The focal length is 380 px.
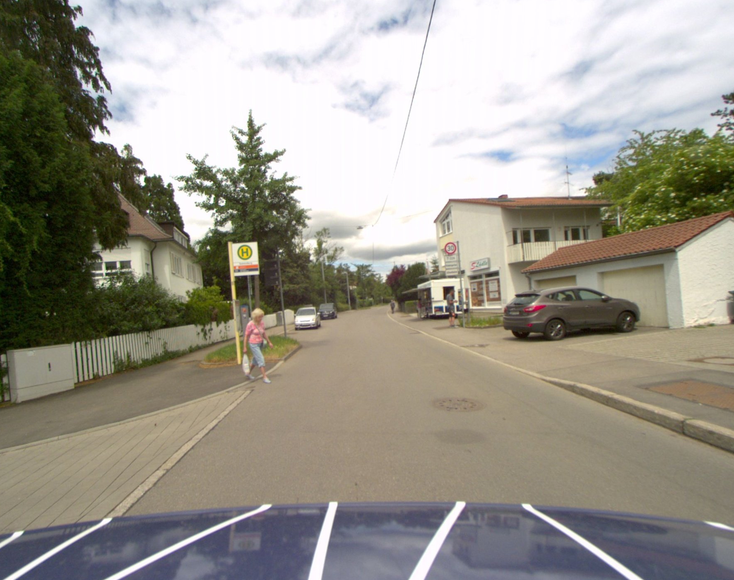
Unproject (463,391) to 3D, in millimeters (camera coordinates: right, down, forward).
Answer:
(1796, 1959, 7294)

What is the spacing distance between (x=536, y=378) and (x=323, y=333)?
1565 cm

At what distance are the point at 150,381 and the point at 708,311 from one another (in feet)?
54.7

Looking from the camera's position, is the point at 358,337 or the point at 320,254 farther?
the point at 320,254

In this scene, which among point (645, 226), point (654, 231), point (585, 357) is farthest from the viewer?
point (645, 226)

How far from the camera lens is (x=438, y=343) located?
15.4 metres

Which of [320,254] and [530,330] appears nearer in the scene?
[530,330]

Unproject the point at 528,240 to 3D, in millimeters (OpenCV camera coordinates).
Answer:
(12921, -3912, 32365)

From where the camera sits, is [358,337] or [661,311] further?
[358,337]

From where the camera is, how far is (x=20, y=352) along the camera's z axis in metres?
7.95

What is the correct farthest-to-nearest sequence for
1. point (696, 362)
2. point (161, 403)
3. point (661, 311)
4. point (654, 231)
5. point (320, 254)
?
1. point (320, 254)
2. point (654, 231)
3. point (661, 311)
4. point (696, 362)
5. point (161, 403)

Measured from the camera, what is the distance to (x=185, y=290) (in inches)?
1080

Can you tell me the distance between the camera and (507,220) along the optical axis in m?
27.9

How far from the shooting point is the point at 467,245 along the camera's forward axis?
1280 inches

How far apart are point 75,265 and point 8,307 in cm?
169

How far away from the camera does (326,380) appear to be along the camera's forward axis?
8.54 m

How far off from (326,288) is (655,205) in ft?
155

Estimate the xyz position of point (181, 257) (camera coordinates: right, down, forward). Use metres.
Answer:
(-14.19, -2.47, 27.70)

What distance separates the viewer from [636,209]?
1794 cm

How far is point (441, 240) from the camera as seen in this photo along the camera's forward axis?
3671 cm

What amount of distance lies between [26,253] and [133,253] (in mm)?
16199

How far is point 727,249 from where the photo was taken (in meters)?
13.1

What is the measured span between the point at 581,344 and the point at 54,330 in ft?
47.2
